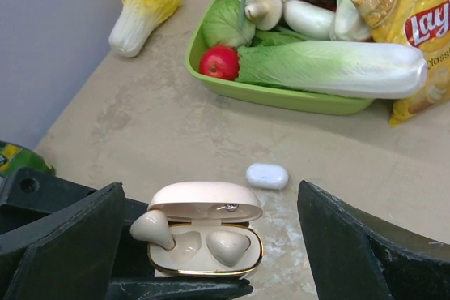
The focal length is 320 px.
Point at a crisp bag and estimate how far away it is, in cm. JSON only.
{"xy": [410, 4], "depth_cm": 42.0}
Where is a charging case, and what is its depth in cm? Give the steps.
Location: (198, 208)
Edge pixels: (205, 182), (205, 276)
Apparent span = 276 - 182 = 94 px
Actual span ≈ 4.2 cm
Distance from the camera = focal length · actual span / apparent span = 320 · 4.2 / 94 = 14.3 cm
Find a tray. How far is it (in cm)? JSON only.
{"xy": [297, 100], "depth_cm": 51.5}
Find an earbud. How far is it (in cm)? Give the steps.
Location: (227, 246)
Edge pixels: (209, 233), (242, 255)
Apparent span = √((242 - 209)² + (255 - 233)²) = 40 px
Actual span ≈ 1.7 cm
Distance from the camera = focal length · actual span / apparent span = 320 · 1.7 / 40 = 13.6 cm
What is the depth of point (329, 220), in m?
0.106
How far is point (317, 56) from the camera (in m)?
0.445
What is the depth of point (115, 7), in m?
0.785
